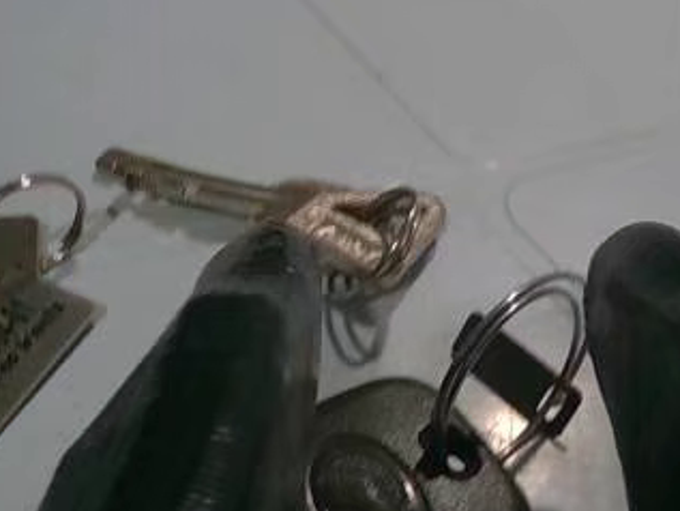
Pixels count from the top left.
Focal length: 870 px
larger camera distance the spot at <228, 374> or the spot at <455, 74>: The spot at <455, 74>
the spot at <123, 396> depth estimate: 7 centimeters
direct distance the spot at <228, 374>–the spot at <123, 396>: 1 centimeter
